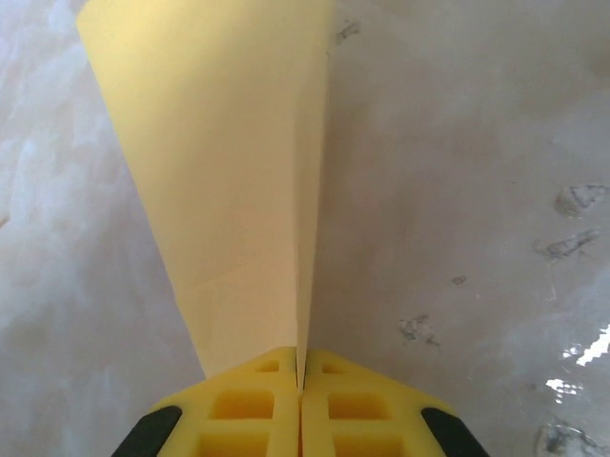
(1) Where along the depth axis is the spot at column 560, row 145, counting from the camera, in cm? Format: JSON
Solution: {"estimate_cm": 8}
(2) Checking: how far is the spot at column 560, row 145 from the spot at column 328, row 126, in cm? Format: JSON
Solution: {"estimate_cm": 5}
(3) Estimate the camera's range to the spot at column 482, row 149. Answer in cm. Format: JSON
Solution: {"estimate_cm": 9}
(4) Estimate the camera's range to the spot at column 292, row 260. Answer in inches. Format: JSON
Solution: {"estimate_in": 4}
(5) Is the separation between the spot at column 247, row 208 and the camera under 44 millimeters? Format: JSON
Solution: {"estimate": false}
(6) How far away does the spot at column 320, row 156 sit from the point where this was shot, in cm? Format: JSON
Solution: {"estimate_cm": 10}
